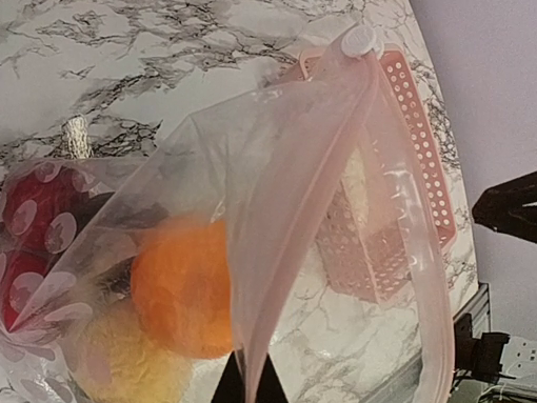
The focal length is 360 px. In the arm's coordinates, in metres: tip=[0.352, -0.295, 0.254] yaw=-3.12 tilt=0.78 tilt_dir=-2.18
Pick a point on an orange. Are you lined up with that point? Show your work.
Orange: at (180, 282)
Going straight down, the gripper lands at: (115, 279)
Error right in the image ≈ 0.003 m
Error up in the image ≈ 0.017 m
Image right, in the arm's axes = (cos(yaw), sin(yaw)) = (cos(-3.12), sin(-3.12)) = (-1.000, -0.022)
Image up, in the arm's axes = (-sin(yaw), cos(yaw)) = (0.022, -1.000)
Move = error right * image right + error up * image up = 0.003 * (-1.000, -0.022) + 0.017 * (0.022, -1.000) = (-0.003, -0.017) m
Goal = tip + move = (0.352, -0.295) + (-0.003, -0.017) = (0.349, -0.312) m
Distance to move = sqrt((-0.003)^2 + (-0.017)^2) = 0.017 m
Lined up (within 0.02 m)? 0.017 < 0.02, so yes
